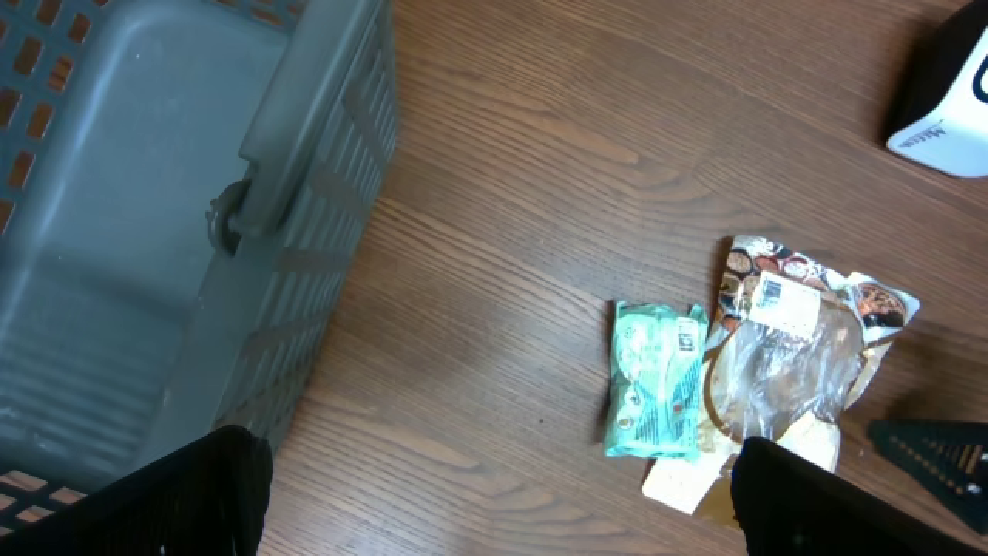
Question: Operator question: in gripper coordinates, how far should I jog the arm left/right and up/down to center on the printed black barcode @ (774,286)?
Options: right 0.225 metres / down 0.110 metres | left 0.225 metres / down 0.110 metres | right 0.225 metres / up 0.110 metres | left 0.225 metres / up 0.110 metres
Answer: right 0.225 metres / down 0.110 metres

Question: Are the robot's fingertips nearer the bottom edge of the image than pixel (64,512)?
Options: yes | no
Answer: no

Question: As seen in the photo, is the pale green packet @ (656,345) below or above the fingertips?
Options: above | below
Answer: above

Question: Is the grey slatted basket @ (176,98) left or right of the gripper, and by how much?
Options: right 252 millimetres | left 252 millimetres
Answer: left 252 millimetres

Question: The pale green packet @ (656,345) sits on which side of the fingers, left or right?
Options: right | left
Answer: right

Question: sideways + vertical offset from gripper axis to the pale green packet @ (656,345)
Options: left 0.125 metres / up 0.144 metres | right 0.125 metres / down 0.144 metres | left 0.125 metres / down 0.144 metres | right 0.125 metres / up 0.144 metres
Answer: right 0.125 metres / down 0.144 metres

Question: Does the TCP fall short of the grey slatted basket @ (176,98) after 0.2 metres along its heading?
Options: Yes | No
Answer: Yes

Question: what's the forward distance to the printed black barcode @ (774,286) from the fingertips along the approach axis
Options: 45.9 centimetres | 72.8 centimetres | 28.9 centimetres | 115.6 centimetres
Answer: 28.9 centimetres

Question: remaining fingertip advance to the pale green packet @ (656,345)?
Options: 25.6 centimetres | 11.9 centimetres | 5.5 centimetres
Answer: 25.6 centimetres

